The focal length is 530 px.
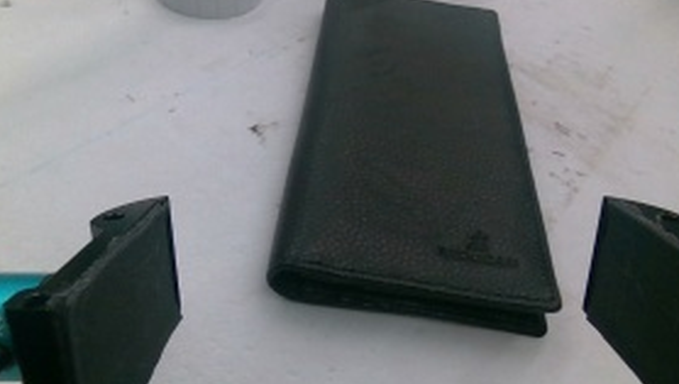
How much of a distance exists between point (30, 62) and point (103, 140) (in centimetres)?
6.5

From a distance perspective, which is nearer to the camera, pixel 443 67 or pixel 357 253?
pixel 357 253

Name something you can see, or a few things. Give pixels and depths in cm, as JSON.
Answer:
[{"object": "wallet", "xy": [416, 157], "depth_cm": 20.3}]

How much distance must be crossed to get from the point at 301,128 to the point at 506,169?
0.082 m

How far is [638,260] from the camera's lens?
8.7 cm

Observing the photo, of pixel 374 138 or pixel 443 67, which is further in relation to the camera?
pixel 443 67

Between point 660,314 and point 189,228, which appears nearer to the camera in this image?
point 660,314

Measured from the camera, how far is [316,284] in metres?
0.170

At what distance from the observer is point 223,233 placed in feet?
0.624

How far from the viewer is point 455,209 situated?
18.8cm

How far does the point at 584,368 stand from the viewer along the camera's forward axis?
0.172 meters

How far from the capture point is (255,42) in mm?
274

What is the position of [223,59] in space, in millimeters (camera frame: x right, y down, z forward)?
(-56, -64, 261)

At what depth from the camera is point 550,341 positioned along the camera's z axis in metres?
0.177

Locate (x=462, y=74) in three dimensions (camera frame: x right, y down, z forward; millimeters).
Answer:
(57, -54, 247)

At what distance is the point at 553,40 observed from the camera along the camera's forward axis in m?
0.316

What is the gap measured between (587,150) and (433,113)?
82 millimetres

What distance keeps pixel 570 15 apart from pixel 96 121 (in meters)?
0.286
